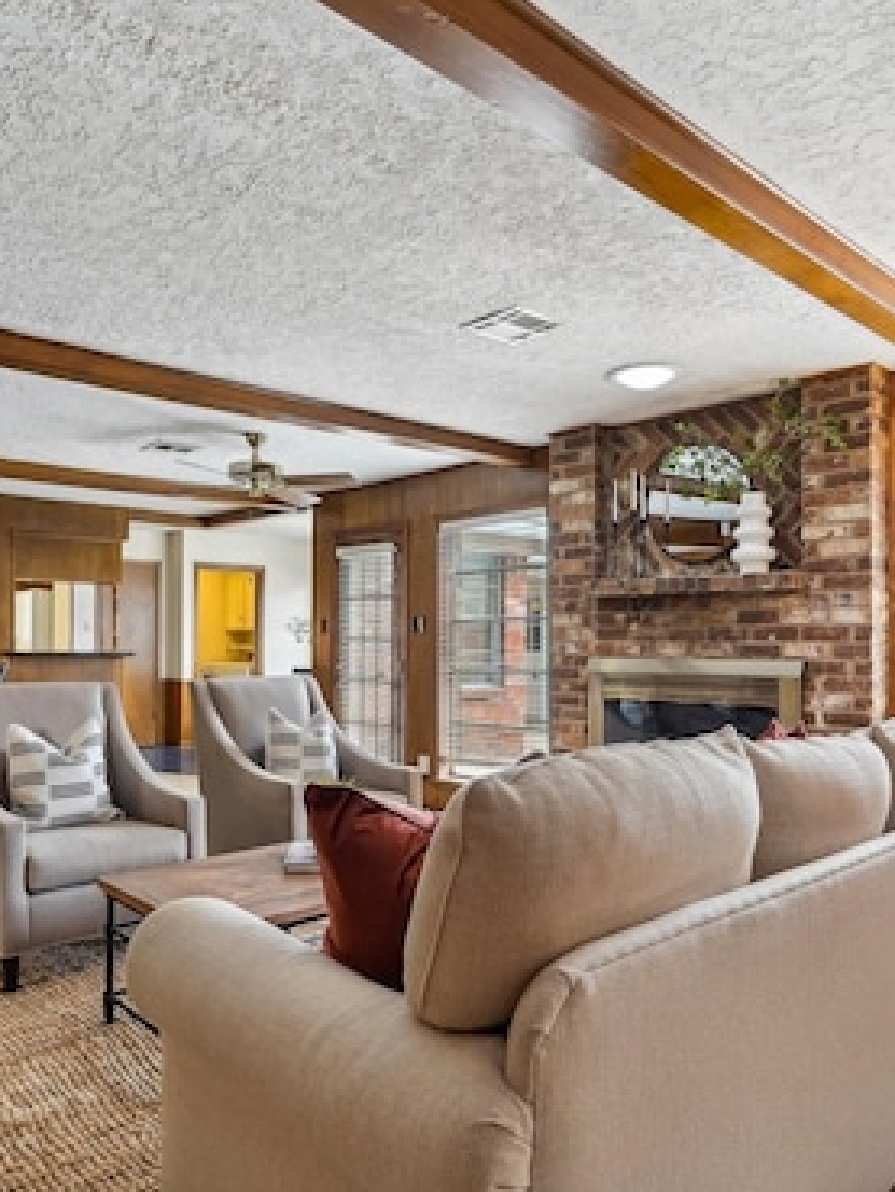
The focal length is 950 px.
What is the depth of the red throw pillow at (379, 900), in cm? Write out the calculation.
Edge pixels: (369, 793), (371, 981)
True span: about 29.5 cm
Apparent span = sqrt((371 - 369)^2 + (981 - 793)^2) = 188 px
Depth = focal length * true span / apparent span = 950 * 29.5 / 188 = 149.1 cm
